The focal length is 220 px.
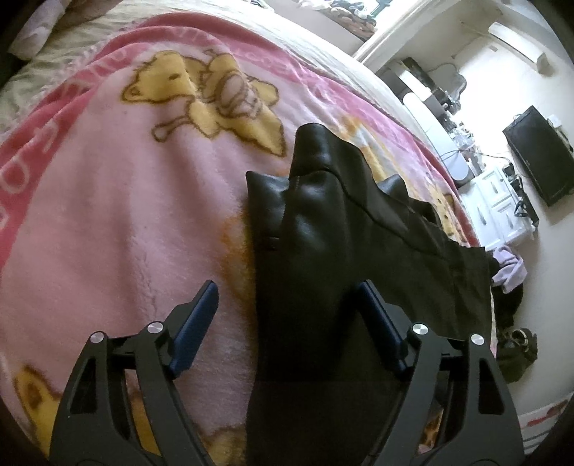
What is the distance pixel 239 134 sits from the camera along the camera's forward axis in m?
0.19

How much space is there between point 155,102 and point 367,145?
32.5cm

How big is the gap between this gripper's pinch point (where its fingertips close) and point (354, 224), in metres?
0.06

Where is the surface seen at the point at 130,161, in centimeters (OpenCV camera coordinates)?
(-11.3, -4.8, 12.5)

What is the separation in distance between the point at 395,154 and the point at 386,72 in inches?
102.95

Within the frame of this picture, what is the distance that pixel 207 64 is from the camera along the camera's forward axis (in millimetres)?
222

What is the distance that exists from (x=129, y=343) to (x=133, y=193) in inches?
3.82

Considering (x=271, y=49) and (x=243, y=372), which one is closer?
(x=243, y=372)

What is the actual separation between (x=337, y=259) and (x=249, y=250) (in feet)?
0.20

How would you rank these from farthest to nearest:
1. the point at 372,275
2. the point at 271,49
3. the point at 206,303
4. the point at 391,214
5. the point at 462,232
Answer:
the point at 462,232, the point at 271,49, the point at 391,214, the point at 372,275, the point at 206,303

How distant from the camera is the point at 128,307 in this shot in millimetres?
90

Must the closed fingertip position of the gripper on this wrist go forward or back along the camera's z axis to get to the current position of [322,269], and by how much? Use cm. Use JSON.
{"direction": "back", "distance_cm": 2.5}

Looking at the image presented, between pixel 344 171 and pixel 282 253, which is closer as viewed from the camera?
pixel 282 253

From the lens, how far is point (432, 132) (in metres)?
1.48

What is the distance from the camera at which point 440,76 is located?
5.536ft

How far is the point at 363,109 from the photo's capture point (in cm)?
44.1

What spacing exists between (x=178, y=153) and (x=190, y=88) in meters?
0.10

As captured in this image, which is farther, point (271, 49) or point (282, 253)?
point (271, 49)

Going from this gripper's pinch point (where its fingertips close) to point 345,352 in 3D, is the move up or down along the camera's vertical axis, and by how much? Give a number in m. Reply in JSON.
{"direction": "down", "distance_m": 0.030}

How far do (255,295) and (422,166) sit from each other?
576 millimetres

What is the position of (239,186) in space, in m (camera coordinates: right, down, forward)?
(-0.036, -0.032, 0.165)

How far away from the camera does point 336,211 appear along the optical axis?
0.396 ft

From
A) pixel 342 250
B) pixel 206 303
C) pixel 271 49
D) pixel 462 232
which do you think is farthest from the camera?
pixel 462 232

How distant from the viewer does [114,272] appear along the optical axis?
94mm

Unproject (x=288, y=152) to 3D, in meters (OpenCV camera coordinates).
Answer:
(0.002, -0.078, 0.217)

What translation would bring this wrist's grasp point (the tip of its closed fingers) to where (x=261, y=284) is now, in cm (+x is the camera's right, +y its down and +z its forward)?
(-1.5, -0.1, 0.2)

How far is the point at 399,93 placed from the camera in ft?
6.61
